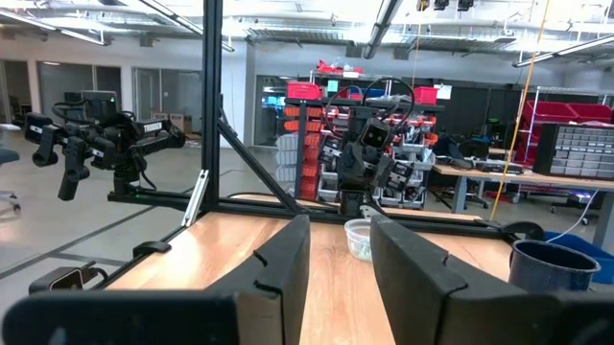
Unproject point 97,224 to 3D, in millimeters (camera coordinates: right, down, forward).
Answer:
(-1839, 441, 2671)

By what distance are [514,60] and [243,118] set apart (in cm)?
432.6

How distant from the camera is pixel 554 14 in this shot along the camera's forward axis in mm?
3866

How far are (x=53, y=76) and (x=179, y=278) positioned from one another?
21.044 feet

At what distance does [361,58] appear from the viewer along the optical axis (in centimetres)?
496.7

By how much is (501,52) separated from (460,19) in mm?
1152

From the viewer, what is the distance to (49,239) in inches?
92.41

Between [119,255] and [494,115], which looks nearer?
[119,255]

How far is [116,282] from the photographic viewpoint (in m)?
0.446

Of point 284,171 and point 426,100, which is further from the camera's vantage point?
point 284,171

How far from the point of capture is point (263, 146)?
5202 mm

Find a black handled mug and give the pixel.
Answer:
(550,264)

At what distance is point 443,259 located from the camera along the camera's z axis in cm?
7.2

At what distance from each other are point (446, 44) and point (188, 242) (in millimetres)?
5086

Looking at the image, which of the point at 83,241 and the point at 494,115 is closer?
the point at 83,241

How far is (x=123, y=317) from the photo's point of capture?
0.116 feet

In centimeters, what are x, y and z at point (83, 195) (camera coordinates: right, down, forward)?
(-250.0, 23.3, 341.3)

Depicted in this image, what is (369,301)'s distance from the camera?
447 millimetres
